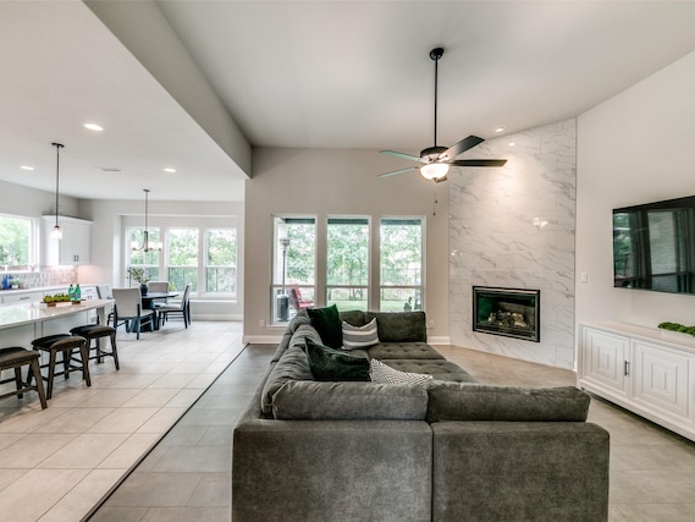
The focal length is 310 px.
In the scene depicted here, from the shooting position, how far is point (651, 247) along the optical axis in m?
3.26

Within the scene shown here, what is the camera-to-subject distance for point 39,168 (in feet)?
15.3

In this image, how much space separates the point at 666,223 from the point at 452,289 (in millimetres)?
2744

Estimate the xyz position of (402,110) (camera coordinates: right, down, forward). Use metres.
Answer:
(0.70, -1.94, 4.08)

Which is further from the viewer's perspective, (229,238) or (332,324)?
(229,238)

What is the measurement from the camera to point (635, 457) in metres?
2.44

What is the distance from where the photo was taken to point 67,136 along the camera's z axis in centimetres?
340

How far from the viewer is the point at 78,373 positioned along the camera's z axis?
12.6 ft

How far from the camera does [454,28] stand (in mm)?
2643

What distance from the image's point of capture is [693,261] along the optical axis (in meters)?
2.87

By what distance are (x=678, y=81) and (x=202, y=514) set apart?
531 cm

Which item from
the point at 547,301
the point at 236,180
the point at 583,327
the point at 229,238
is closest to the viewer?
the point at 583,327

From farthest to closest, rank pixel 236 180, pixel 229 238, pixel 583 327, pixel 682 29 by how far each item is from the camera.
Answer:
pixel 229 238
pixel 236 180
pixel 583 327
pixel 682 29

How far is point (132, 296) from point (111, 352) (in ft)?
4.54

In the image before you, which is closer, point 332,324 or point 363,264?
point 332,324

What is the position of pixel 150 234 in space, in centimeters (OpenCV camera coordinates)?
(-495, -68, 762)

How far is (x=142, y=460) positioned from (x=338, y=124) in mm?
4254

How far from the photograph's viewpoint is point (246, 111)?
4022 mm

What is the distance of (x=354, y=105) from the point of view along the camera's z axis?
390 centimetres

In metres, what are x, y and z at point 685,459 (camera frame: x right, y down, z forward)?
(2.51, 1.47, 2.45)

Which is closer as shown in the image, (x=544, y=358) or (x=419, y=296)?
(x=544, y=358)

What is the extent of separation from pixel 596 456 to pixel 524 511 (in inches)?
16.3

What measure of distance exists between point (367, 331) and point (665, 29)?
3.82 meters
